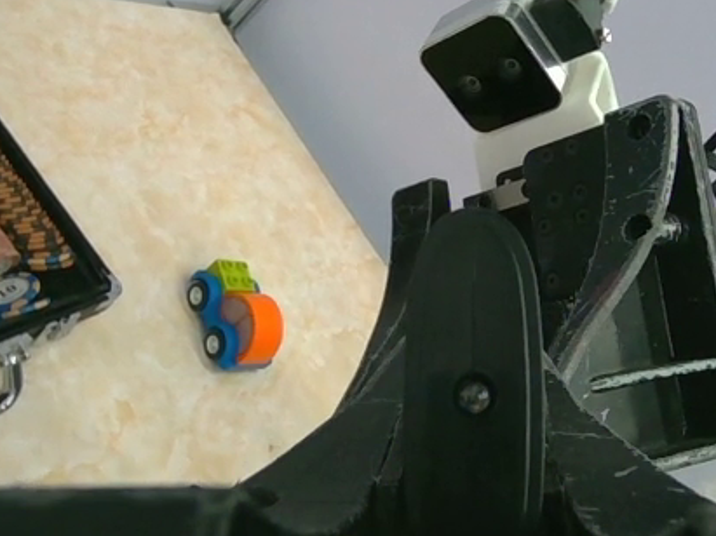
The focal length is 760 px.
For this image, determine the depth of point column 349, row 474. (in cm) Approximately 8.7 centimetres.
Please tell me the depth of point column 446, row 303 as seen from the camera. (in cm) The depth is 8.6 centimetres.
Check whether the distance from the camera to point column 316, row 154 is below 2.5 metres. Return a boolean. True
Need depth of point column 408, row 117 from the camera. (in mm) I'd say 966 millimetres.
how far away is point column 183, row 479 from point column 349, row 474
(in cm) Roughly 53.2 centimetres.
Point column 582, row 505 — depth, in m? It's roughly 0.076 metres from the lens.
